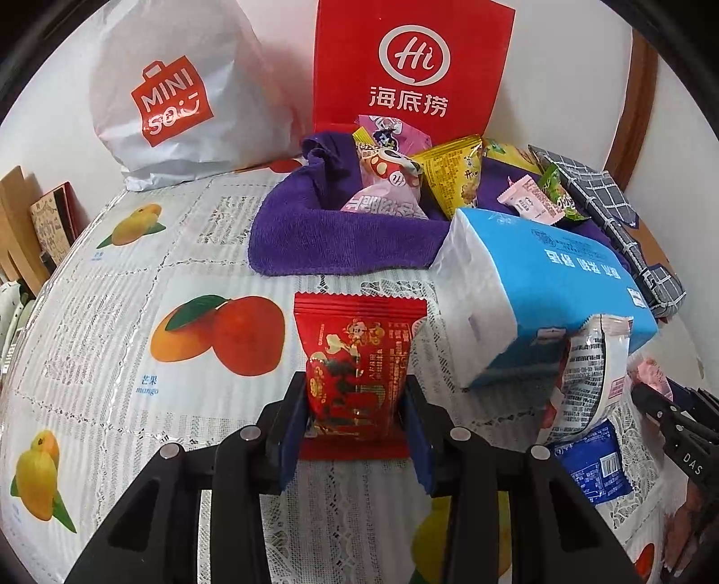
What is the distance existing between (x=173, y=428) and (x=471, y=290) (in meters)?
0.159

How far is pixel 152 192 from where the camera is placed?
0.245 metres

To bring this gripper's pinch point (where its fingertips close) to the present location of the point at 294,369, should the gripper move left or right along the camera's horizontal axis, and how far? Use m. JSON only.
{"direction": "left", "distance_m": 0.029}

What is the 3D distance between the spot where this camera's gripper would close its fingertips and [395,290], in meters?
0.066

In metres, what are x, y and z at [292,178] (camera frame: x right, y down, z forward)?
(-0.045, -0.097, 0.180)

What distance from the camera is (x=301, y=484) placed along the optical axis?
0.096 metres

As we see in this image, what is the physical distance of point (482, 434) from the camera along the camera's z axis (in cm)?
11.6

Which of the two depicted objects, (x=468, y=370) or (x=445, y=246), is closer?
(x=468, y=370)

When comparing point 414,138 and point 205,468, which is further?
point 414,138

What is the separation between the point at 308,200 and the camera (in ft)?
0.547

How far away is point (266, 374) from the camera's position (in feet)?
0.417

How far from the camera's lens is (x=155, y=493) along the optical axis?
47 millimetres

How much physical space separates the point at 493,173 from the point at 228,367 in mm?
374

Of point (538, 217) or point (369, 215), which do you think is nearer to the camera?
point (369, 215)

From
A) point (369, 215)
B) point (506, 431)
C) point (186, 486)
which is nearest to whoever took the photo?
point (186, 486)

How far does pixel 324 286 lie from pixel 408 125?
176mm

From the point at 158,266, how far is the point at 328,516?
0.195m

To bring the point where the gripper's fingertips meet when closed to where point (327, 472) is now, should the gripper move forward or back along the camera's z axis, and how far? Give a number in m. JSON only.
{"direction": "back", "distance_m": 0.029}

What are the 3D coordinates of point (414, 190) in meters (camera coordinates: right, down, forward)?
(0.043, -0.086, 0.180)

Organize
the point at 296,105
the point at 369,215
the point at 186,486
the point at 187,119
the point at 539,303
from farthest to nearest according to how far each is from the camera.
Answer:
the point at 296,105
the point at 187,119
the point at 369,215
the point at 539,303
the point at 186,486

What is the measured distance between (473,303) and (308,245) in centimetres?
9.9

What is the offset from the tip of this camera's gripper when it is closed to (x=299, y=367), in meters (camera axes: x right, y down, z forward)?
(-0.027, -0.008, 0.001)

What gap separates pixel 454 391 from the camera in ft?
0.426

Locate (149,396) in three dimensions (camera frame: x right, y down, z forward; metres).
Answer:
(-0.106, 0.044, 0.109)

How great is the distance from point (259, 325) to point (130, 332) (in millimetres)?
89

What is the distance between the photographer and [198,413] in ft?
0.359

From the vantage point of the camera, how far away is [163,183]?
252 millimetres
